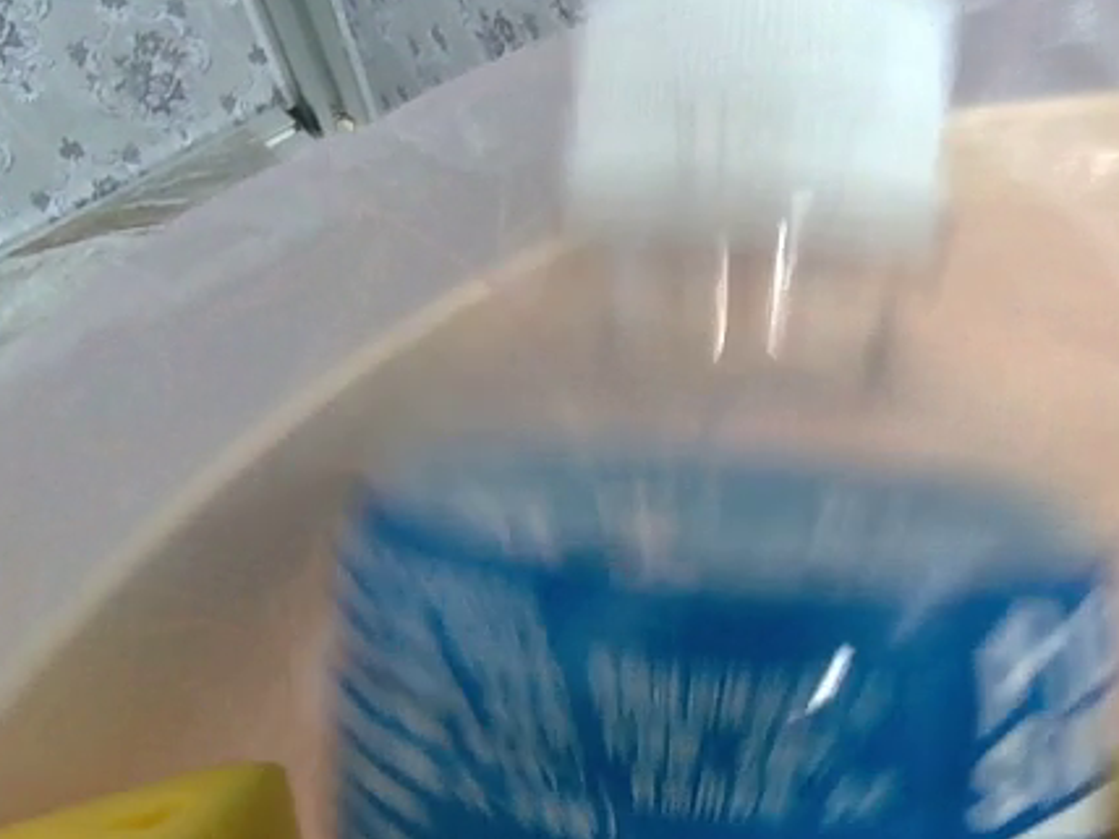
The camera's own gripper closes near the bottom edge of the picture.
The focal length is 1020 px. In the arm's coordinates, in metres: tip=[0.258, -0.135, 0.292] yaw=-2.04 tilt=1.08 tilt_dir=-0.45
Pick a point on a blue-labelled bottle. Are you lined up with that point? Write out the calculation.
Blue-labelled bottle: pixel (691, 709)
Spot straight below the gripper: (686, 803)
Error right in the image ≈ 0.002 m
Error up in the image ≈ 0.001 m
Image right, in the arm's axes = (cos(yaw), sin(yaw)) = (cos(-2.04), sin(-2.04)) = (-0.452, -0.892)
Image up, in the arm's axes = (-sin(yaw), cos(yaw)) = (0.892, -0.452)
Move = error right * image right + error up * image up = 0.002 * (-0.452, -0.892) + 0.001 * (0.892, -0.452) = (0.000, -0.002) m
New position = tip + move = (0.258, -0.135) + (0.000, -0.002) = (0.258, -0.137) m
Distance to move = sqrt(0.000^2 + (-0.002)^2) = 0.002 m
Lined up (within 0.02 m)? 0.002 < 0.02, so yes
